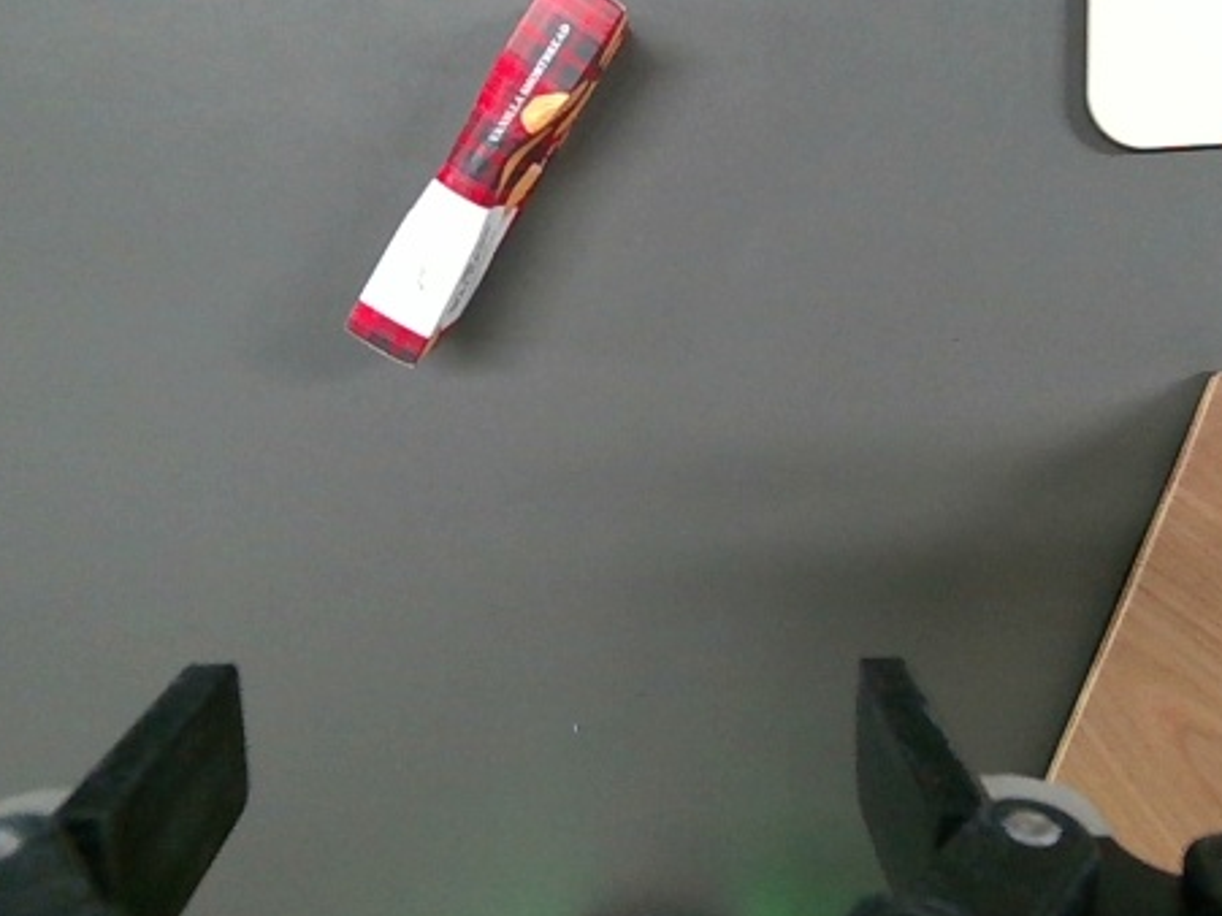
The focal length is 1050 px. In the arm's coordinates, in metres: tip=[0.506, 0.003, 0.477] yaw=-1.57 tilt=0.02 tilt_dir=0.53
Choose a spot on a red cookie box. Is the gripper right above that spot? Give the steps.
Red cookie box: pixel (489, 166)
Going straight down, the gripper lands at: (604, 304)
Offset right in the image ~ -0.053 m
Offset up in the image ~ 0.081 m
Image right, in the arm's axes = (cos(yaw), sin(yaw)) = (cos(-1.57), sin(-1.57)) = (0.001, -1.000)
Image up, in the arm's axes = (-sin(yaw), cos(yaw)) = (1.000, 0.001)
Move = offset right * image right + offset up * image up = -0.053 * (0.001, -1.000) + 0.081 * (1.000, 0.001) = (0.081, 0.053) m
New position = tip + move = (0.506, 0.003) + (0.081, 0.053) = (0.587, 0.056) m
Length of the move = sqrt(0.081**2 + 0.053**2) = 0.097 m
Lined up (within 0.02 m)? 0.097 >= 0.02, so no
